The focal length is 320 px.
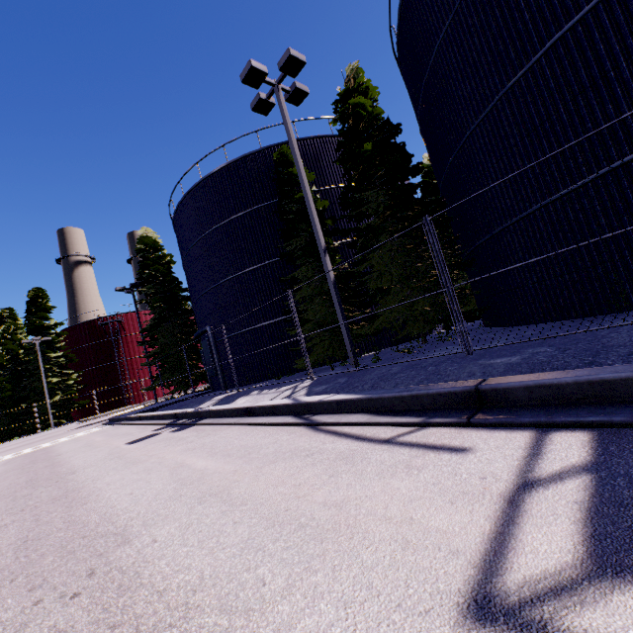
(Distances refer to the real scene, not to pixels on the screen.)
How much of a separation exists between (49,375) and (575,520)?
4833cm

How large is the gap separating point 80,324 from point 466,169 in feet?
157

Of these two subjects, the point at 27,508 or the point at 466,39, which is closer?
the point at 27,508

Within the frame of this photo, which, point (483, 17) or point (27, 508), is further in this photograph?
point (483, 17)

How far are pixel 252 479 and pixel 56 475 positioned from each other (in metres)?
6.02

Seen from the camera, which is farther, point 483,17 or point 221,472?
point 483,17

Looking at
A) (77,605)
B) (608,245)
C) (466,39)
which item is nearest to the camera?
(77,605)

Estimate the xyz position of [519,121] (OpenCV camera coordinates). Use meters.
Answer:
(5.10, -4.90, 7.94)

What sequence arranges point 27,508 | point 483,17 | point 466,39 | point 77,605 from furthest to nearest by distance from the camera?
point 466,39 → point 483,17 → point 27,508 → point 77,605

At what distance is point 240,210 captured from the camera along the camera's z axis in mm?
17453

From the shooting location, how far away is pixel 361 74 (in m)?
14.1

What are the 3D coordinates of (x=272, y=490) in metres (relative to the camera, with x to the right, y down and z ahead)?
(-0.40, 1.57, 2.86)

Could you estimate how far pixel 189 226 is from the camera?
64.8 feet

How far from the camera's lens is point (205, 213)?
1858 centimetres

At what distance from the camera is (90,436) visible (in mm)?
13656

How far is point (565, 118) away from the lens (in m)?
7.01

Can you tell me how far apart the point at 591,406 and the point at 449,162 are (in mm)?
10817

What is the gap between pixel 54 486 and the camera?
5.57 metres

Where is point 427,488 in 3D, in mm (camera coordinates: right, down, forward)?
(768, 1184, 2184)

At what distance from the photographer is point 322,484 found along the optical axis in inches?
106

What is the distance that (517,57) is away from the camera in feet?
25.1

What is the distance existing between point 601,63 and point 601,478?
27.8 feet

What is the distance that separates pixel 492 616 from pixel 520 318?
33.3 ft
